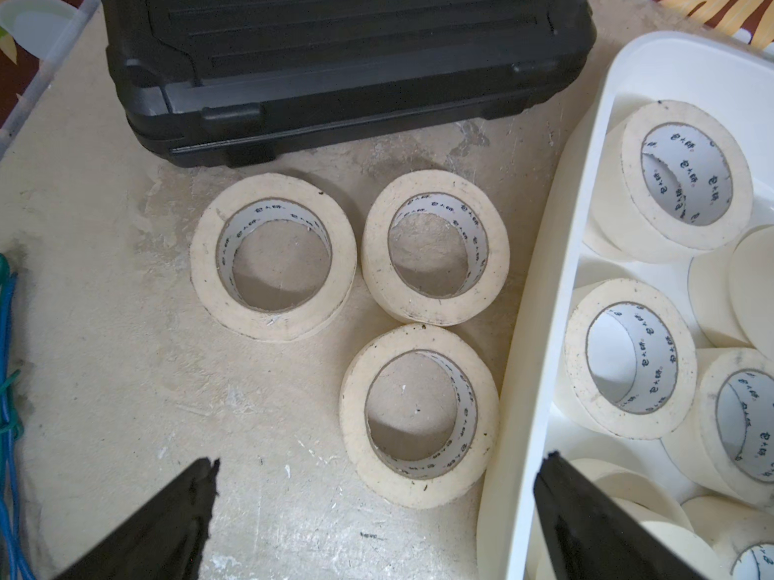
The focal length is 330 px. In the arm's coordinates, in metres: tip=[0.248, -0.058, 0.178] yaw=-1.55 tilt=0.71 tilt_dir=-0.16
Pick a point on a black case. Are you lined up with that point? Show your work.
Black case: at (245, 78)
Spot straight below the gripper: (352, 415)
Error right in the picture ≈ -0.075 m
Error up in the picture ≈ 0.201 m
Picture right, in the arm's axes = (cos(yaw), sin(yaw)) = (cos(-1.55), sin(-1.55)) = (0.021, -1.000)
Picture up, in the arm's axes = (-sin(yaw), cos(yaw)) = (1.000, 0.021)
Move = error right * picture right + error up * picture up = -0.075 * (0.021, -1.000) + 0.201 * (1.000, 0.021) = (0.199, 0.079) m
Goal = tip + move = (0.248, -0.058) + (0.199, 0.079) = (0.447, 0.021) m
Distance to move = sqrt(0.199^2 + 0.079^2) = 0.214 m
Lined up (within 0.02 m)? 0.214 >= 0.02, so no
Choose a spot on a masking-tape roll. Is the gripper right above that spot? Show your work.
Masking-tape roll: at (424, 483)
Spot straight below the gripper: (352, 415)
Error right in the picture ≈ 0.049 m
Error up in the picture ≈ -0.041 m
Picture right, in the arm's axes = (cos(yaw), sin(yaw)) = (cos(-1.55), sin(-1.55)) = (0.021, -1.000)
Picture up, in the arm's axes = (-sin(yaw), cos(yaw)) = (1.000, 0.021)
Move = error right * picture right + error up * picture up = 0.049 * (0.021, -1.000) + (-0.041) * (1.000, 0.021) = (-0.040, -0.050) m
Goal = tip + move = (0.248, -0.058) + (-0.040, -0.050) = (0.208, -0.108) m
Distance to move = sqrt((-0.040)^2 + (-0.050)^2) = 0.064 m
Lined up (within 0.02 m)? 0.064 >= 0.02, so no
